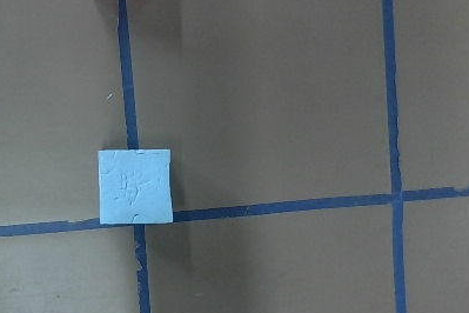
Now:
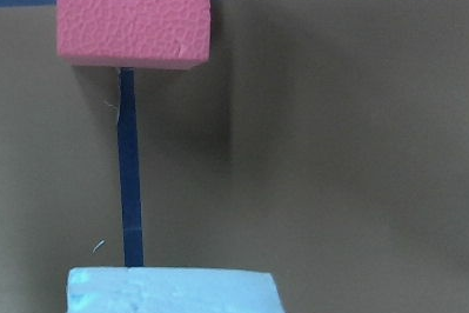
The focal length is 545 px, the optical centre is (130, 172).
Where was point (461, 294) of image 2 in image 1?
[322, 122]
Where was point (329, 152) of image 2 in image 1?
[238, 40]
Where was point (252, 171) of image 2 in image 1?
[194, 52]
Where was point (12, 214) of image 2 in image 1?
[60, 80]
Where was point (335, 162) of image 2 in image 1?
[242, 46]
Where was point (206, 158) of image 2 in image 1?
[168, 45]
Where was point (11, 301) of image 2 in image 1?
[60, 131]
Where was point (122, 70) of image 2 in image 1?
out of view
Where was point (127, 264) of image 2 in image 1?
[126, 108]
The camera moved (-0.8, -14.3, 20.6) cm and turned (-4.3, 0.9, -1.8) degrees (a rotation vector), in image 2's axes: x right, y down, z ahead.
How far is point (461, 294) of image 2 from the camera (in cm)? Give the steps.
Same point in image 1: (322, 122)
Lens distortion: small
With the camera's turn undone = (322, 122) rotated by (4.3, -0.9, 1.8) degrees = (316, 87)
Disparity in y = 87 - 294 = -207 px
Pixels from centre = 87 - 172 = -85 px
Depth = (focal length · move down - pixels from centre · move ahead) / disparity = (545 · (-14.3) - (-85) · 20.6) / (-207) = (-7793.5 - (-1751)) / (-207) = -6042.5 / (-207) = 29.2 cm
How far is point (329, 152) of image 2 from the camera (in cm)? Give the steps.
Same point in image 1: (238, 40)
Lens distortion: small
With the camera's turn undone = (238, 40) rotated by (4.3, -0.9, 1.8) degrees = (236, 0)
Disparity in y = 0 - 152 = -152 px
Pixels from centre = 0 - 172 = -172 px
Depth = (focal length · move down - pixels from centre · move ahead) / disparity = (545 · (-14.3) - (-172) · 20.6) / (-152) = (-7793.5 - (-3543.2)) / (-152) = -4250.3 / (-152) = 28.0 cm
